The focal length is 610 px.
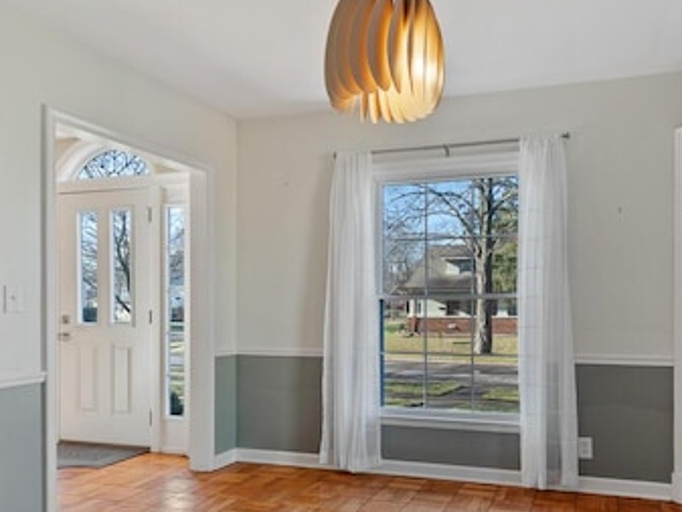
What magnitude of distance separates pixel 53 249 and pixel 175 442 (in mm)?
2200

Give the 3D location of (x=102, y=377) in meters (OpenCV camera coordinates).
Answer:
(-1.89, 0.99, 5.08)

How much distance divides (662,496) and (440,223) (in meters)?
2.22

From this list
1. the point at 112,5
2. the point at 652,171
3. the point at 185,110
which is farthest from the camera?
the point at 185,110

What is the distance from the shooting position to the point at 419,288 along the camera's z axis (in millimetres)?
4207

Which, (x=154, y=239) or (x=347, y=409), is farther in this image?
(x=154, y=239)

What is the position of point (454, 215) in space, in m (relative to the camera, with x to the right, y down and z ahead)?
(0.79, -0.27, 4.15)

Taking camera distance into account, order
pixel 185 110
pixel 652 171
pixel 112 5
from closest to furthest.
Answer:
pixel 112 5 < pixel 652 171 < pixel 185 110

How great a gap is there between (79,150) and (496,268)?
3497 millimetres

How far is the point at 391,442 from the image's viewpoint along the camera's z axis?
4.13m

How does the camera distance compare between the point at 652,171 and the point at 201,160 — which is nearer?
the point at 652,171

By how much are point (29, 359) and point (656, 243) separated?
344 cm

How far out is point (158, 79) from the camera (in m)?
3.97

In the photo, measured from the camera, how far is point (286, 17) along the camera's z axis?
10.0 ft

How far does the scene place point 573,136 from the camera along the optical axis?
12.3 feet

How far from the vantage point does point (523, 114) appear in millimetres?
3905

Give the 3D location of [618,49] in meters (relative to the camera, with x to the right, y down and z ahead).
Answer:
(1.51, -1.11, 3.28)

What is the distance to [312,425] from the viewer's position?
4.37m

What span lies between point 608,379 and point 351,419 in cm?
169

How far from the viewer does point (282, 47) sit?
340 cm

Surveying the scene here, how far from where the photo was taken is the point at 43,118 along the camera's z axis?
10.5ft

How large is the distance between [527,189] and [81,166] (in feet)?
12.0

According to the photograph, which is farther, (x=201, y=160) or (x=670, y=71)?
(x=201, y=160)
